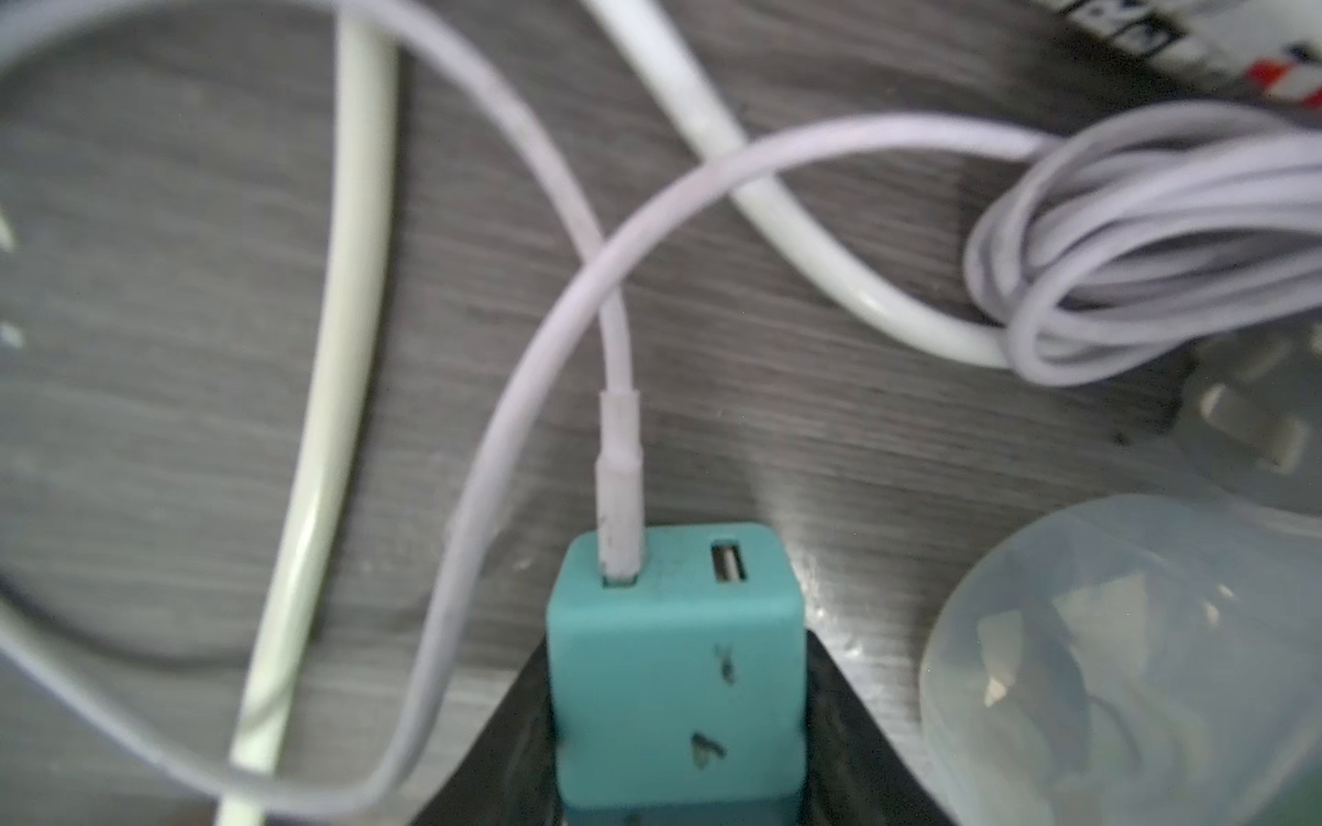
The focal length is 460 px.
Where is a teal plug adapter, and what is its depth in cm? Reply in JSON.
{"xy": [640, 632], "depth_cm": 6.8}
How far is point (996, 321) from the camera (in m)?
0.084
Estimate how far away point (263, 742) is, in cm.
8.9
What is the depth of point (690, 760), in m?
0.069
